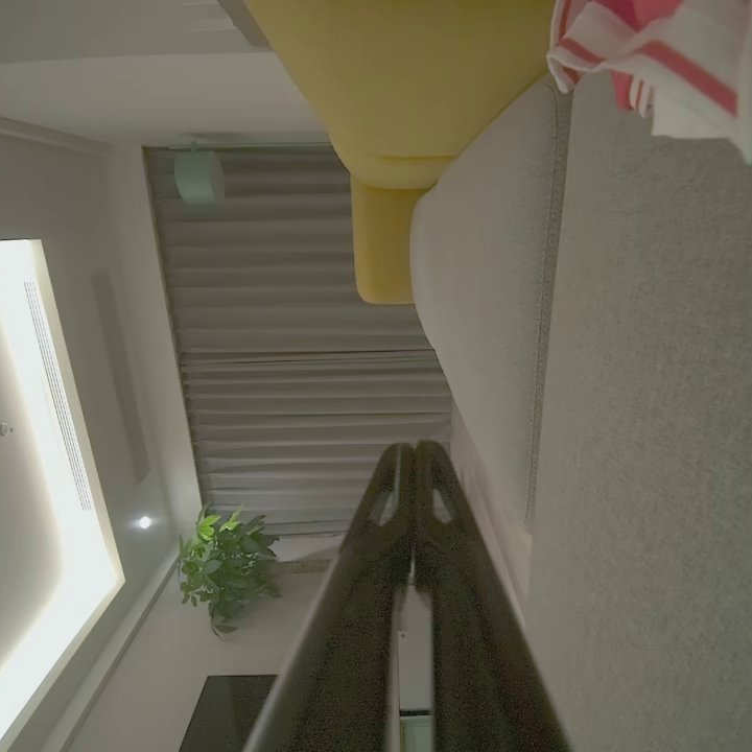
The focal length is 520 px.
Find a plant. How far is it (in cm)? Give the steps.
Position in the image: (225, 560)
Edge pixels: (179, 575), (269, 569)
Apparent size = √((269 - 179)² + (575 - 569)²) = 90 px
Real size ≈ 57.2 cm
Depth = focal length × real size / apparent size = 520 × 57.2 / 90 = 330.5 cm
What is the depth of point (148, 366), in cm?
366.3
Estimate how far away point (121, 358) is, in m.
3.497
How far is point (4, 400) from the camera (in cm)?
261.1
